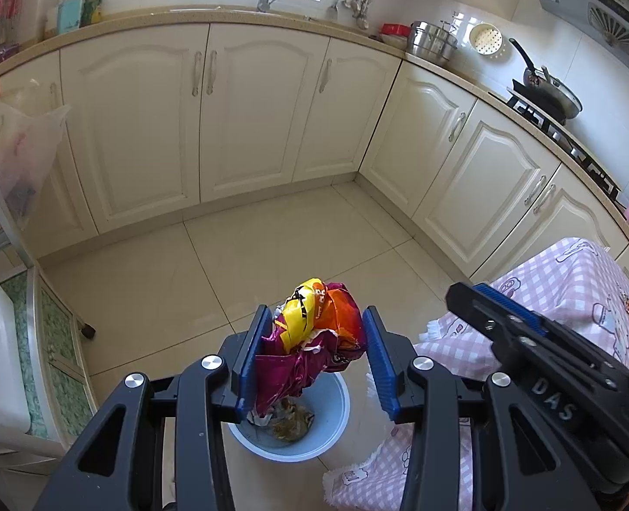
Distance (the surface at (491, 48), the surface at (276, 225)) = 1.529 m
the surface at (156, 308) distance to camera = 0.731 m
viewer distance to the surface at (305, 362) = 0.093 m
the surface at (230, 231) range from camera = 1.007 m
